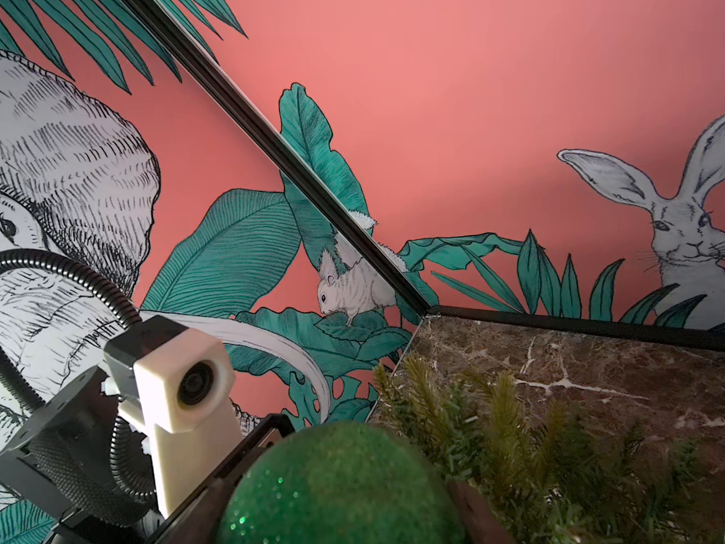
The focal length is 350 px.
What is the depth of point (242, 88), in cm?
65.5
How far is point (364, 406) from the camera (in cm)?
86.2
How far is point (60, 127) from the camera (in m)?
0.55
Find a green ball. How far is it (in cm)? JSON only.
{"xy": [340, 524], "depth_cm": 6.7}
